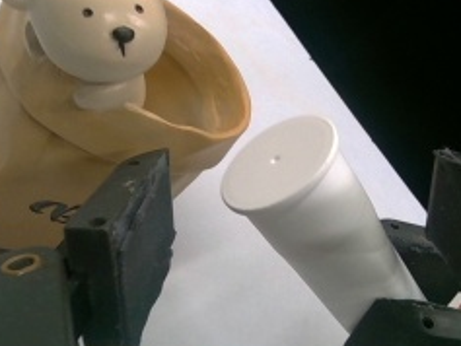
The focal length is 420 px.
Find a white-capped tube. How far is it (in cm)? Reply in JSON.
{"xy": [290, 187], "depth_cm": 8.2}
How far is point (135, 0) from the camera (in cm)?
8.7
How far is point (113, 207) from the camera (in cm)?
7.0
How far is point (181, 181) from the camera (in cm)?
13.9
